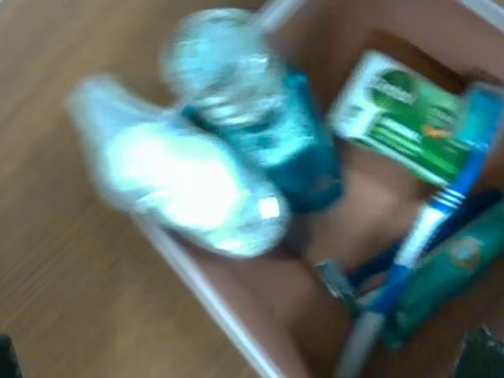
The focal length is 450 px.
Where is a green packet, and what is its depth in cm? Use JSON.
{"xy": [393, 113], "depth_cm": 26.8}
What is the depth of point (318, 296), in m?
0.30
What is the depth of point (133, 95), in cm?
36.5
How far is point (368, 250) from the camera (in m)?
0.29
